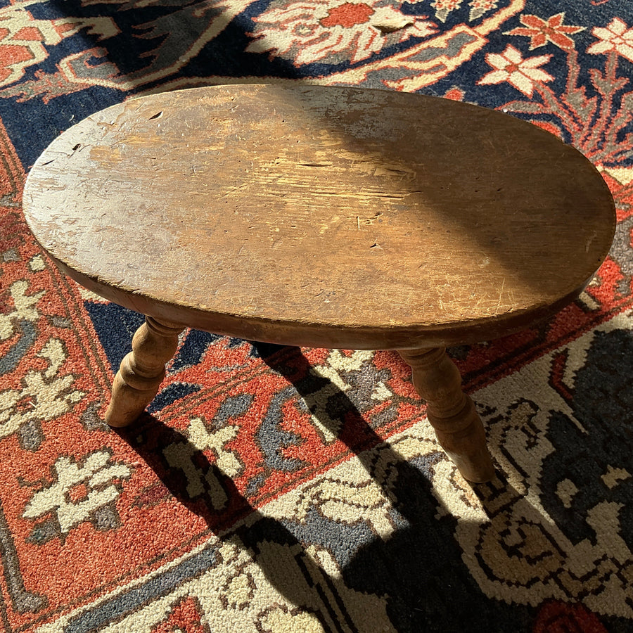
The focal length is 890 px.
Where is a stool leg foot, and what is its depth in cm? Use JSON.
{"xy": [451, 412], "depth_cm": 65.1}
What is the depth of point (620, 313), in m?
0.80
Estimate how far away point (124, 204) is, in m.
0.57
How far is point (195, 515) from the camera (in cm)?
68.5
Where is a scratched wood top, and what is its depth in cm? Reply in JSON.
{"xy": [323, 216], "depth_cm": 56.0}
